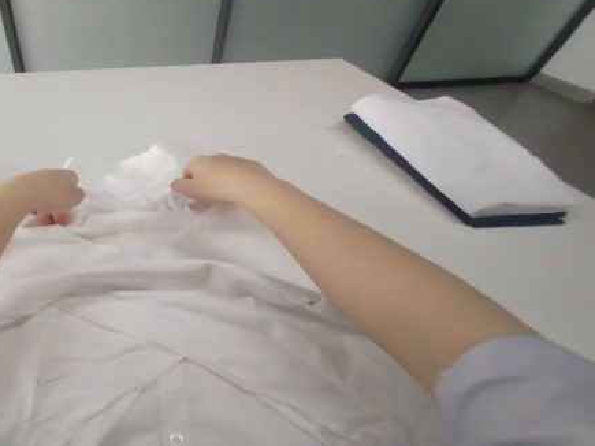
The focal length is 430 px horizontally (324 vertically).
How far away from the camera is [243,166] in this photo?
18.17 inches

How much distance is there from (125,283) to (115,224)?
104 mm

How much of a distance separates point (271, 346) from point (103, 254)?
0.195 m

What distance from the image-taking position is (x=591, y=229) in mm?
677

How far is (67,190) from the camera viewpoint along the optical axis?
1.287 feet

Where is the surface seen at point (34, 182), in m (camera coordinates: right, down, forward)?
(-0.232, -0.043, 0.345)

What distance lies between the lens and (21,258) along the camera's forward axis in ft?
1.303

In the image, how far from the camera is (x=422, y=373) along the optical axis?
0.353 meters

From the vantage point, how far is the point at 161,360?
0.366 meters

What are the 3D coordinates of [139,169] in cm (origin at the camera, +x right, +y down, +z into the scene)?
(-19.7, -9.0, 54.5)

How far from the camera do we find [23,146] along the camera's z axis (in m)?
0.560

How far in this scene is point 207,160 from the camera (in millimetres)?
464

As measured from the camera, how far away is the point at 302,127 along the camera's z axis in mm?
778

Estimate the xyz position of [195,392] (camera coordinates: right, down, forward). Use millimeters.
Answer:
(-79, 176, 360)

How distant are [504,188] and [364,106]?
25.7 cm
